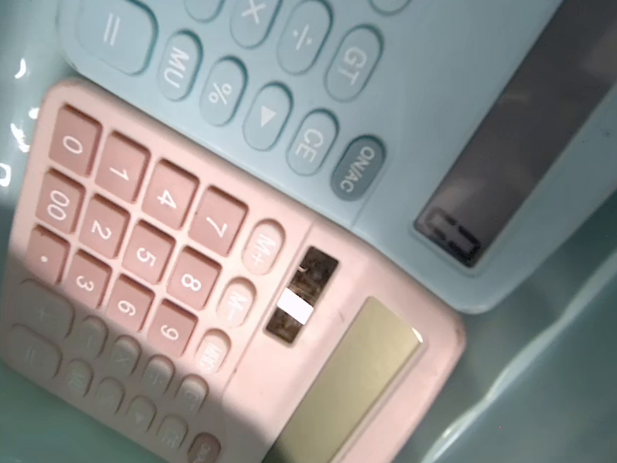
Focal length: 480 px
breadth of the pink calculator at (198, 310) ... 143 millimeters
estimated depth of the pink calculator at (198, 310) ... 156 millimeters
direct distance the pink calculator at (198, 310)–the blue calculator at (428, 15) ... 103 millimeters
